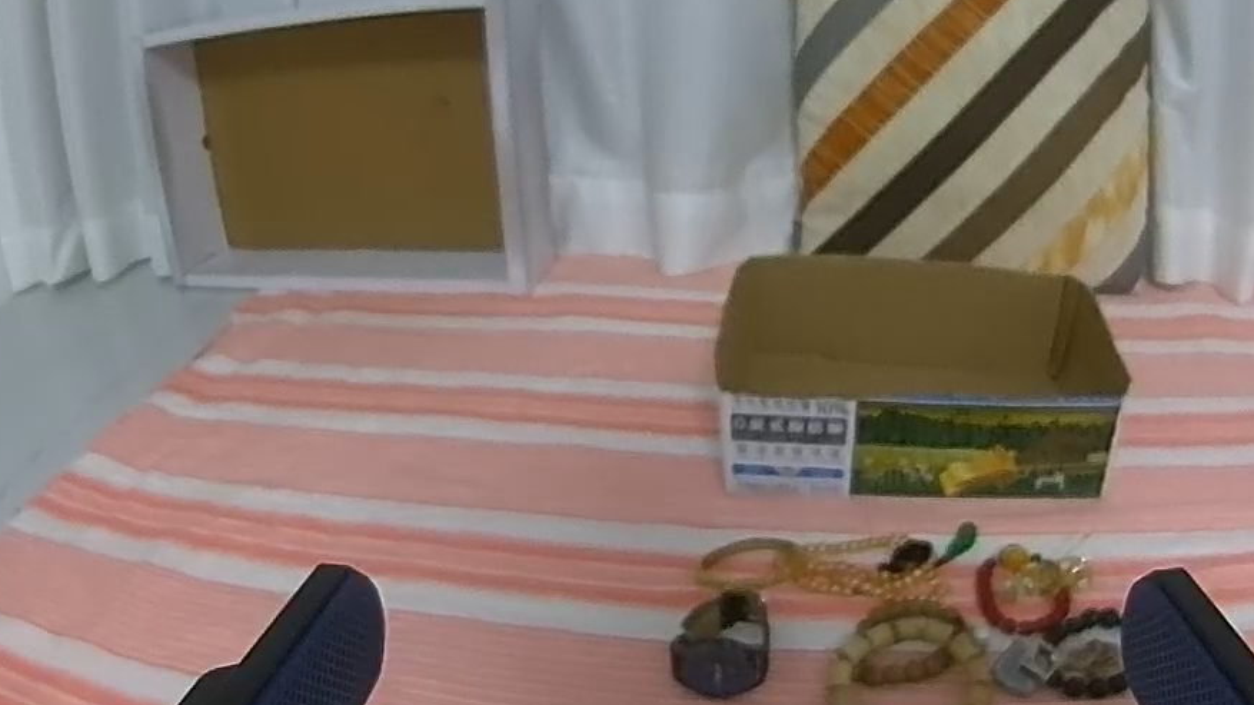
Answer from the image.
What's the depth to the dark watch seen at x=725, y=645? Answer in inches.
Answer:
16.8 in.
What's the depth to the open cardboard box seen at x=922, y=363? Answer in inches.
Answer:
30.0 in.
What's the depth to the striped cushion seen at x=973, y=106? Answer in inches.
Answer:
33.3 in.
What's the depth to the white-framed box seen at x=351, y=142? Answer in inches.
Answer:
36.8 in.
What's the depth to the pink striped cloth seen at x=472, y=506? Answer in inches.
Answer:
22.9 in.
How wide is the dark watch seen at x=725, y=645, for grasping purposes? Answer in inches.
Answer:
2.1 in.
